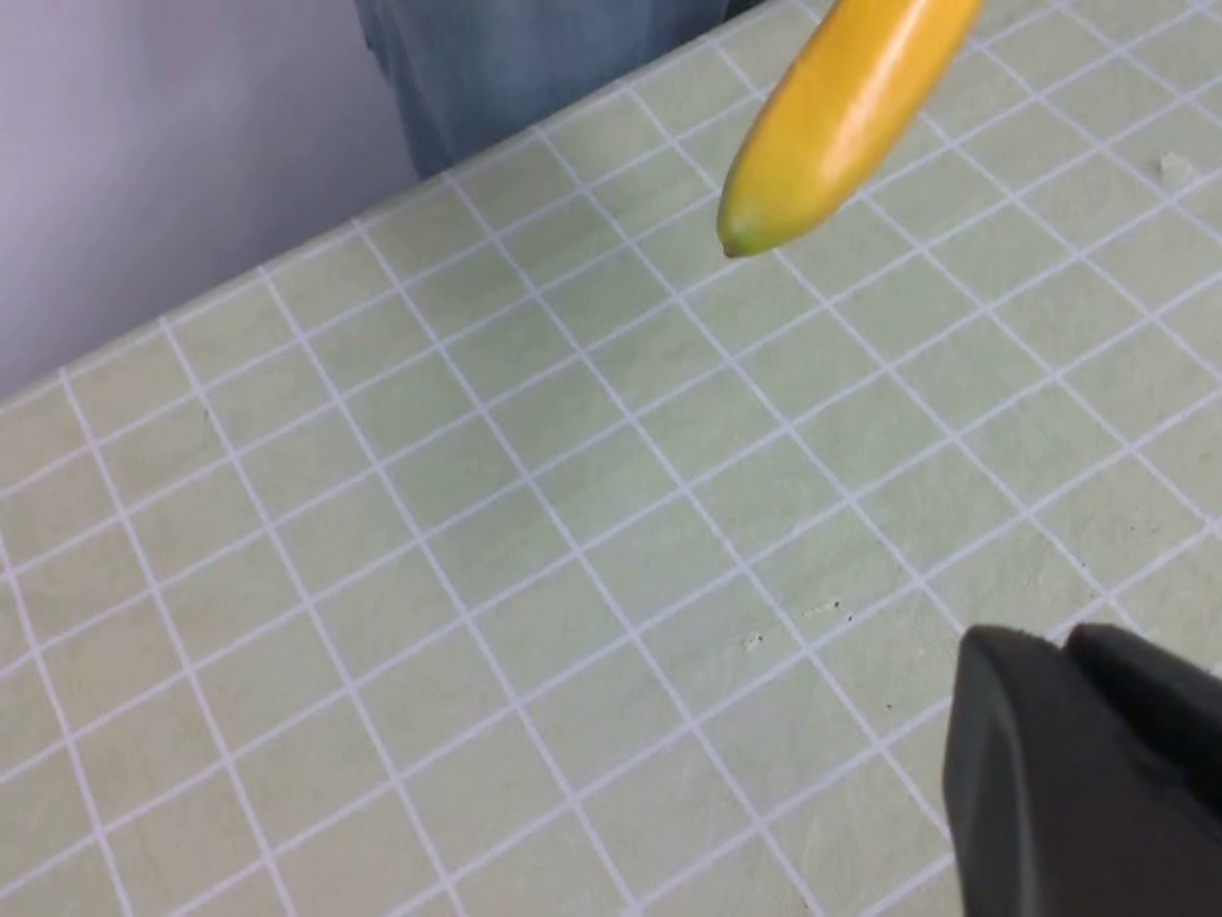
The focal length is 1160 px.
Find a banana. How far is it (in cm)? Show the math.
Location: (875, 56)
Opposite edges: (783, 77), (887, 152)
Size in pixels = √((887 − 783)² + (152 − 77)²) = 128 px
Physical size ≈ 3.1 cm
Distance from the camera = focal length × physical size ÷ size in pixels = 1160 × 3.1 ÷ 128 = 28.1 cm
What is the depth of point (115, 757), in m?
0.416
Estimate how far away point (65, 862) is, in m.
0.398
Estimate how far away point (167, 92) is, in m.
0.718
